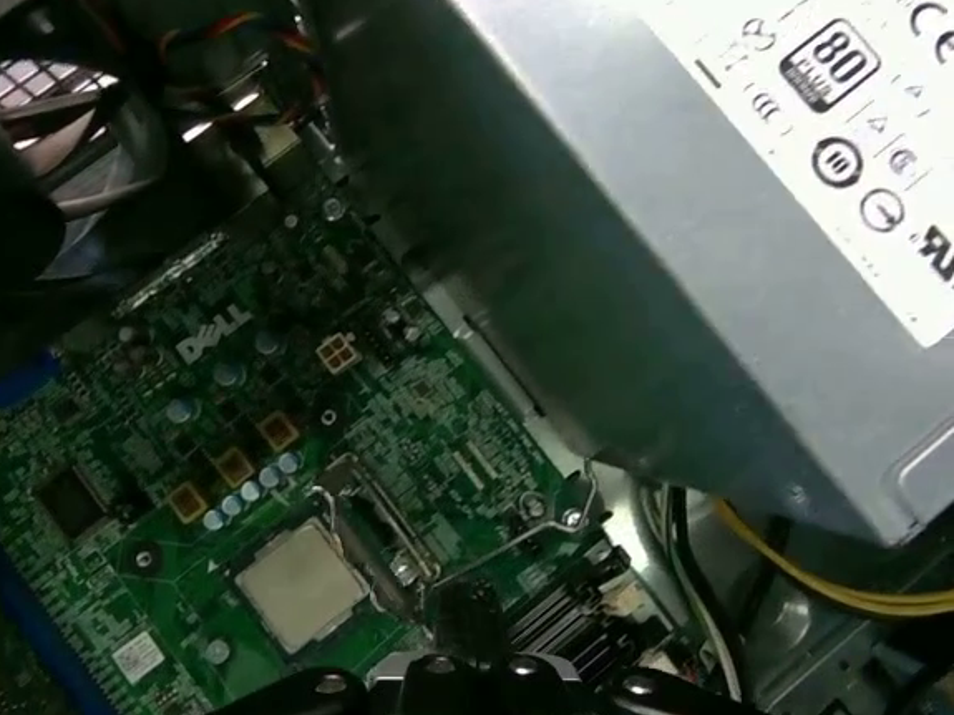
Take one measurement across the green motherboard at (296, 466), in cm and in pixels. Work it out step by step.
Actual span ≈ 15.9 cm
Edges: (65, 637), (460, 346)
Span in pixels = √((460 − 65)² + (637 − 346)²) = 491 px
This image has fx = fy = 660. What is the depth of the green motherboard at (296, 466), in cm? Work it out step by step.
Distance = focal length × actual span / span in pixels = 660 × 15.9 / 491 = 21.4 cm
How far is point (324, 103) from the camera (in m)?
0.198
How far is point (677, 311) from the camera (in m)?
0.087
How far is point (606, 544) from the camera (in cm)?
21.6
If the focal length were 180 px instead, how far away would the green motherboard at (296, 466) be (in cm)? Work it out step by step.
Distance = focal length × actual span / span in pixels = 180 × 15.9 / 491 = 5.8 cm
